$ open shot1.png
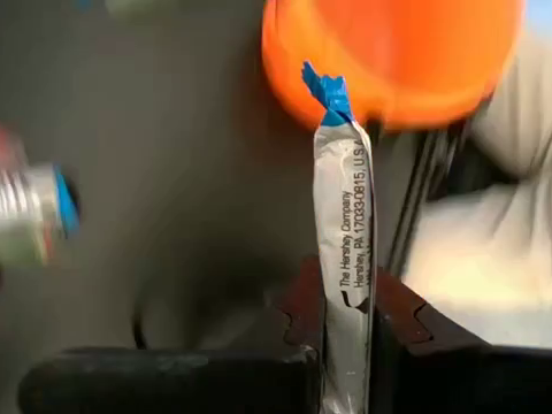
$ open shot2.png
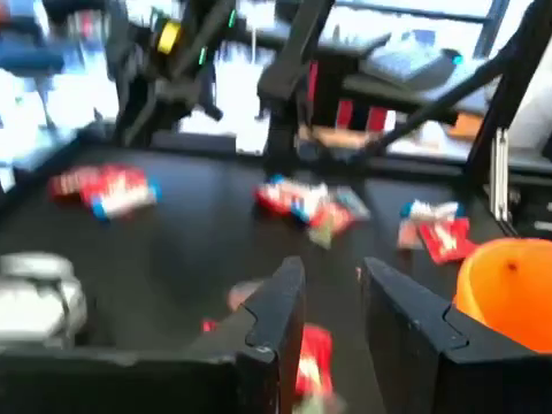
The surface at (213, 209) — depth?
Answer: Around 54.4 cm.
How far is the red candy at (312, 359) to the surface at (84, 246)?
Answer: About 30.7 cm, straight-line.
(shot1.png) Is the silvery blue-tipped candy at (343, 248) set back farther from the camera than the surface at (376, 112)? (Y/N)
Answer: N.
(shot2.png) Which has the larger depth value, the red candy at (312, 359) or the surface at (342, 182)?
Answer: Looks like the surface at (342, 182).
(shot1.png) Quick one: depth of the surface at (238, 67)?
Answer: I'd estimate 33.5 cm.
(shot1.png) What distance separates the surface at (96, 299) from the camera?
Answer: 29.8 cm from the camera.
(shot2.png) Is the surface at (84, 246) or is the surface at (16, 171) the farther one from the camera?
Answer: The surface at (16, 171) is the farther one.
